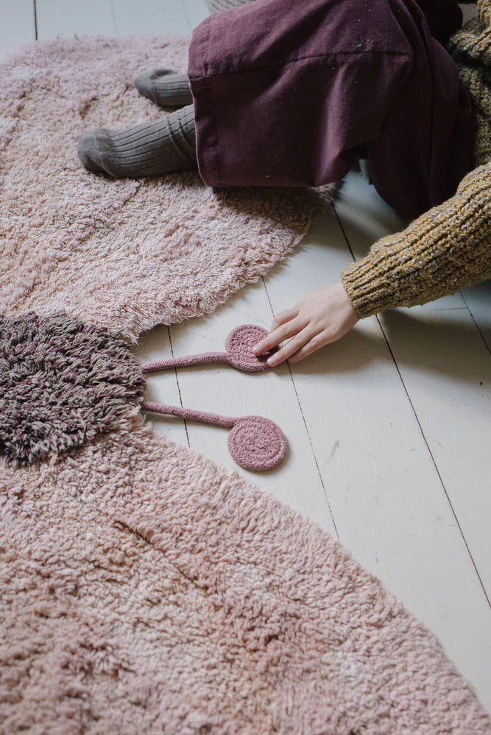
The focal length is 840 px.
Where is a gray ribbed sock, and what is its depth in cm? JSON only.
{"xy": [141, 147], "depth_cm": 115.2}
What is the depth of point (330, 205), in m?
1.198
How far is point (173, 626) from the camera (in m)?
0.869
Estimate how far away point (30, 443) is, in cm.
93.9
